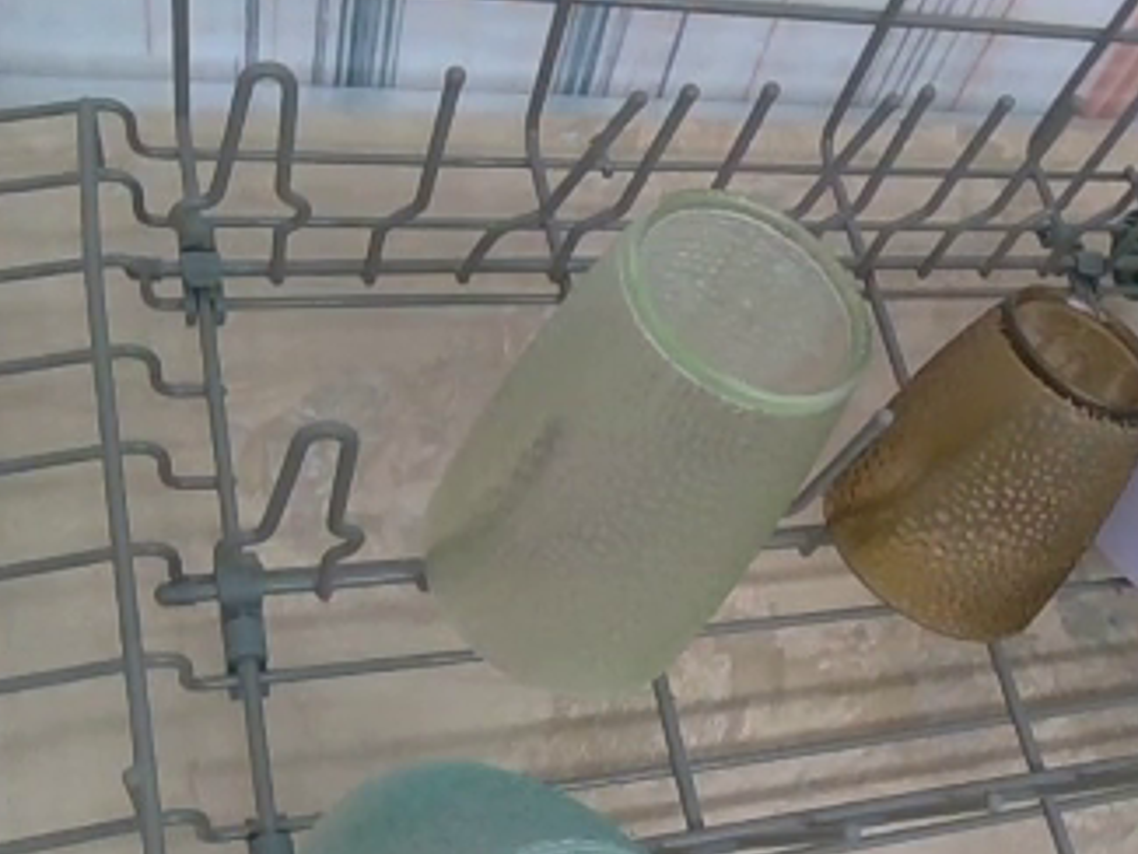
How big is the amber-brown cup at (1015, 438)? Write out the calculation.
Actual size ~ 9.7 cm
Endpoints: (894, 608), (1105, 315)
Size in the image = sqrt((1105 - 894)**2 + (608 - 315)**2) = 361 px
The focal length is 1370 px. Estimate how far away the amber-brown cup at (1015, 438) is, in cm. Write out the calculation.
Distance from the camera = focal length * actual size / size in the image = 1370 * 9.7 / 361 = 36.8 cm
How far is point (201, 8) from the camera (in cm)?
46.7
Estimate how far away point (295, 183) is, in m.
0.469
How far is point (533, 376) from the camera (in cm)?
30.4
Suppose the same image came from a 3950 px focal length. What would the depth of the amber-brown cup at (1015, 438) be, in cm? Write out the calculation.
Distance from the camera = focal length * actual size / size in the image = 3950 * 9.7 / 361 = 106.1 cm
